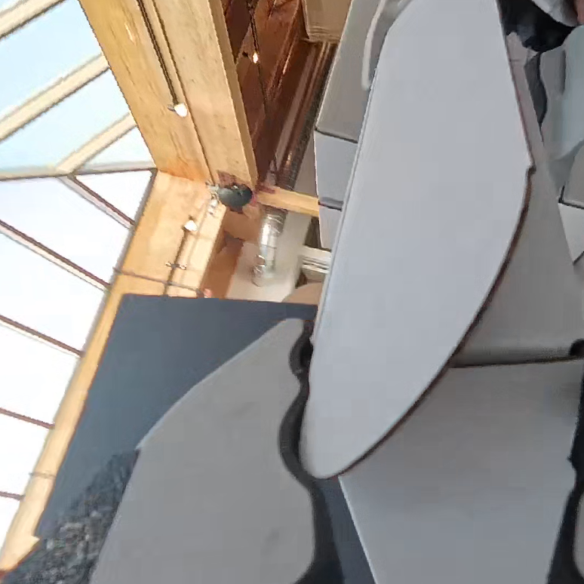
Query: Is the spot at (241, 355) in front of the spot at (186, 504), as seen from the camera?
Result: nope
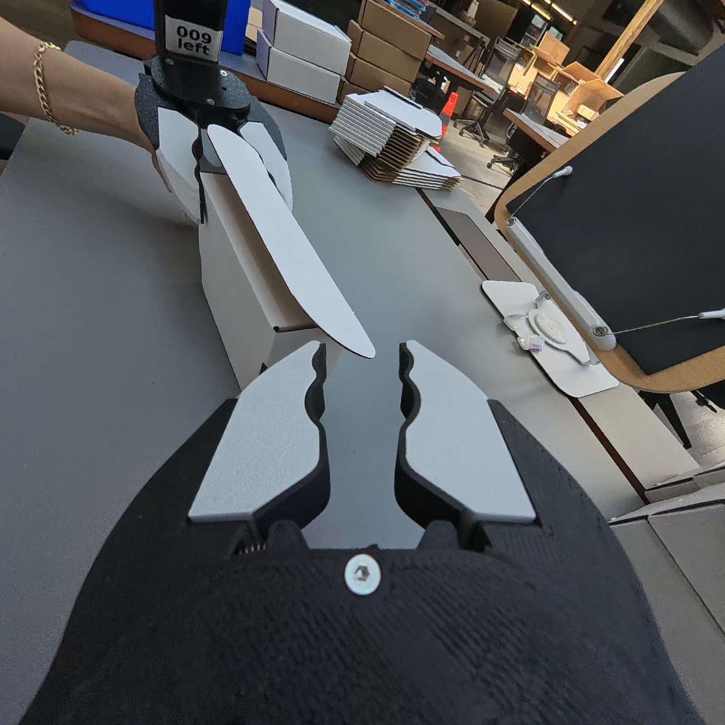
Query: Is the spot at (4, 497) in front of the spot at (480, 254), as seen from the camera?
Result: yep
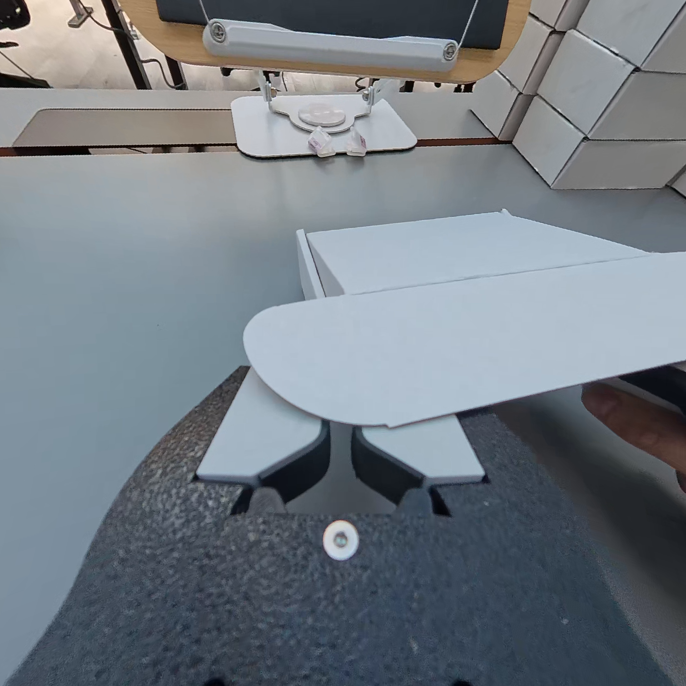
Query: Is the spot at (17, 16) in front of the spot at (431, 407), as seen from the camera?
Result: nope
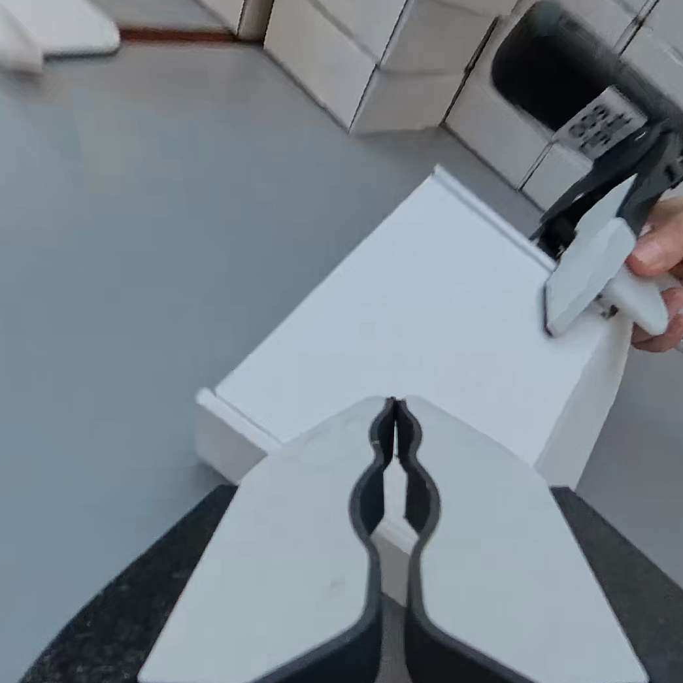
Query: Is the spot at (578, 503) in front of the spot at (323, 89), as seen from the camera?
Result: yep
